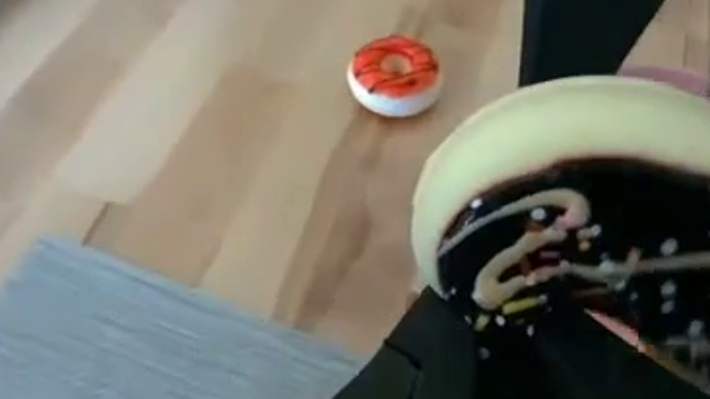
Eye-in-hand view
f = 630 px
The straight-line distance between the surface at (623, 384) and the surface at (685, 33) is 38.3 cm.
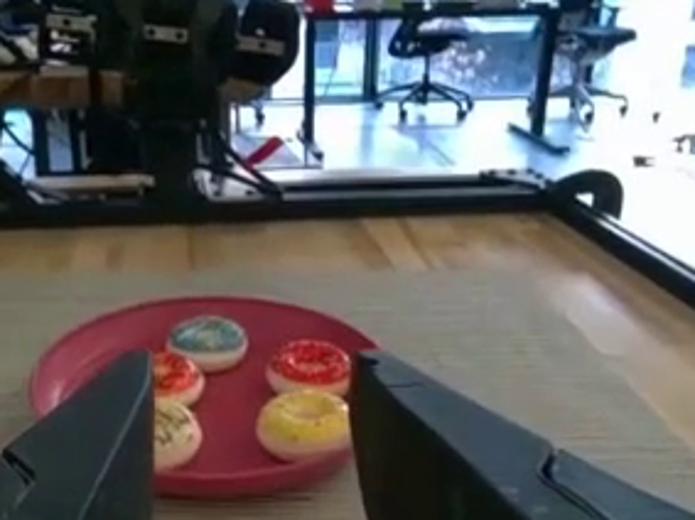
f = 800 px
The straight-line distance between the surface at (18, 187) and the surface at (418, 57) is 395.7 cm.
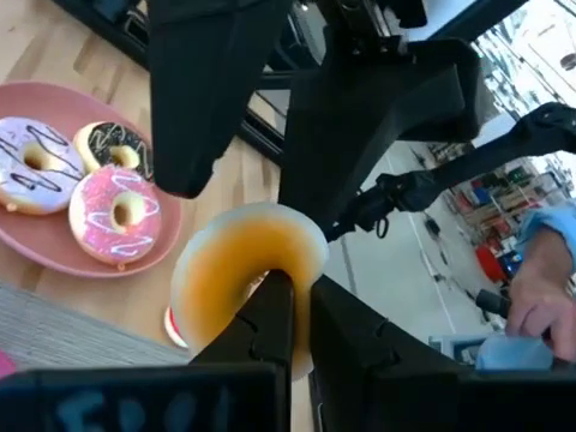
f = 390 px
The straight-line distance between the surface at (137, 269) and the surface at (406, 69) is 27.4 cm.
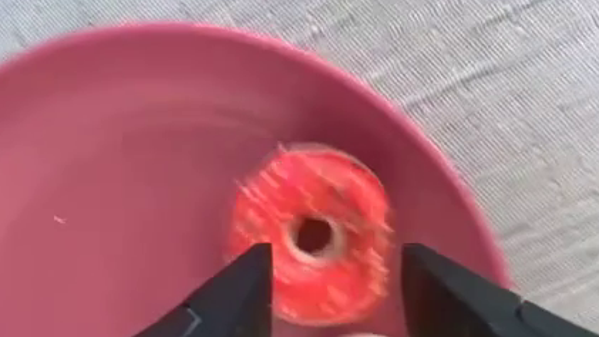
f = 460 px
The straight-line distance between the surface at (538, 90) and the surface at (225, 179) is 10.4 cm.
